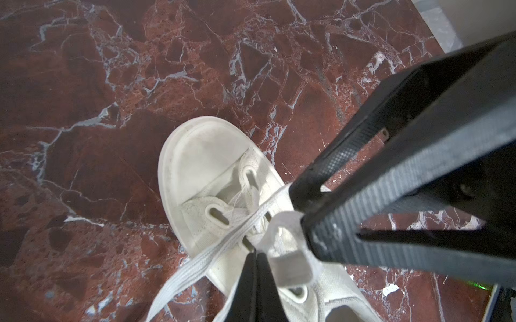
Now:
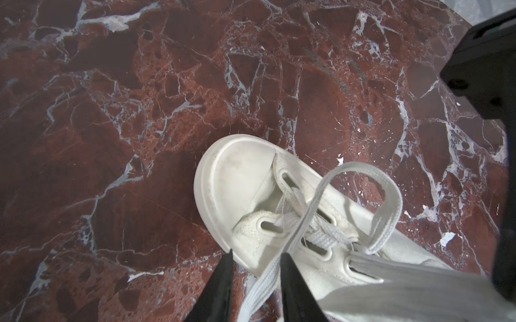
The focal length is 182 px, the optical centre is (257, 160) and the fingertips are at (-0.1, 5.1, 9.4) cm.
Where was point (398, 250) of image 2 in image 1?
[328, 278]
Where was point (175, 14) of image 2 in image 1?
out of view
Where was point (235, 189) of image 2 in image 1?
[195, 167]
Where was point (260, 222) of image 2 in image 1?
[210, 207]
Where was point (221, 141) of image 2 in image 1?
[200, 119]
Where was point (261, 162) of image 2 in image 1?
[230, 151]
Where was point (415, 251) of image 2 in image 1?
[345, 285]
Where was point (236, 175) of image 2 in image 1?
[201, 155]
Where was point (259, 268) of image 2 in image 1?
[194, 250]
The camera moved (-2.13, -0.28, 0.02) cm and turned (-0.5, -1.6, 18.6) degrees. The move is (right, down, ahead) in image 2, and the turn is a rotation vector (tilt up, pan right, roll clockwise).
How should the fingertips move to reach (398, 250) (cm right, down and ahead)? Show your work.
Same point in image 1: (328, 278)
Lens distortion: small, but non-square pixels can throw off triangulation
Depth ≈ 12.2 cm
Right of the camera ≈ 9.5 cm
Down from the camera ≈ 5.7 cm
From the fingertips = (right, down, depth) − fingertips = (9.5, 5.7, 12.2) − (-0.1, 5.1, 9.4) = (9.6, 0.6, 2.8) cm
Is that point where the fingertips would close? no
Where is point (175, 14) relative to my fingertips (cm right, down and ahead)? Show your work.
Same point in image 1: out of view, so can't triangulate
Depth ≈ 21.9 cm
Right of the camera ≈ -9.9 cm
Down from the camera ≈ -16.5 cm
From the fingertips = (right, down, depth) − fingertips = (-9.9, -16.5, 21.9) − (-0.1, 5.1, 9.4) = (-9.8, -21.6, 12.5) cm
Is that point where the fingertips would close? no
